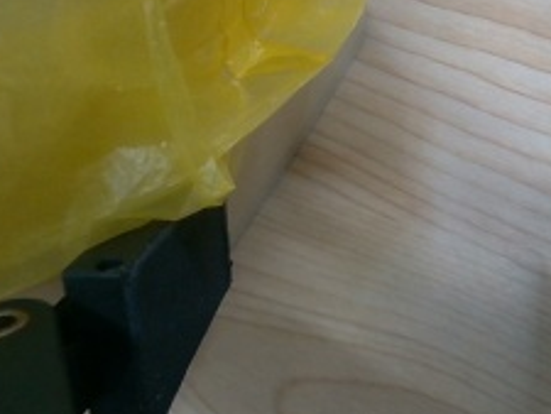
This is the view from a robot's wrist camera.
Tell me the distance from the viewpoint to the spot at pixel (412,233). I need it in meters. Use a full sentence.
The spot at pixel (412,233) sits 0.119 m from the camera.

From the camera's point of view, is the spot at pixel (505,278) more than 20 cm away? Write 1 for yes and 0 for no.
0

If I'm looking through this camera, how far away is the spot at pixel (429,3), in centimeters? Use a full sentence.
The distance from the camera to the spot at pixel (429,3) is 14.8 cm.

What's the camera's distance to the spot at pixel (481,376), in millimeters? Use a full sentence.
In this image, the depth of the spot at pixel (481,376) is roughly 103 mm.

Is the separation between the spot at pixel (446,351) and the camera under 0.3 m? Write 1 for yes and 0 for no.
1

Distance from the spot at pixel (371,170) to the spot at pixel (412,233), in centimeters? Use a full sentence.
The distance from the spot at pixel (412,233) to the spot at pixel (371,170) is 2.0 cm.

